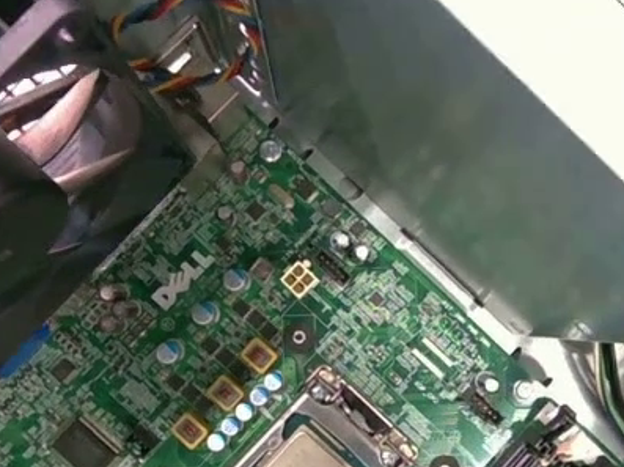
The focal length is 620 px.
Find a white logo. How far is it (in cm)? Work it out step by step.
Pixel: (165, 296)
Opposite edges: (158, 303), (204, 257)
Span in pixels = sqrt((204 - 158)^2 + (303 - 257)^2) = 65 px
True span ≈ 2.5 cm
Depth = focal length * true span / span in pixels = 620 * 2.5 / 65 = 23.8 cm
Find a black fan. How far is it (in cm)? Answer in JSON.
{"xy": [21, 151], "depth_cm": 13.0}
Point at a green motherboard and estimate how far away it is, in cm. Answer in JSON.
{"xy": [161, 431], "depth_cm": 23.0}
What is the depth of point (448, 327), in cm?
24.0
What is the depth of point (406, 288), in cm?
23.9
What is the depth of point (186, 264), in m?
0.23
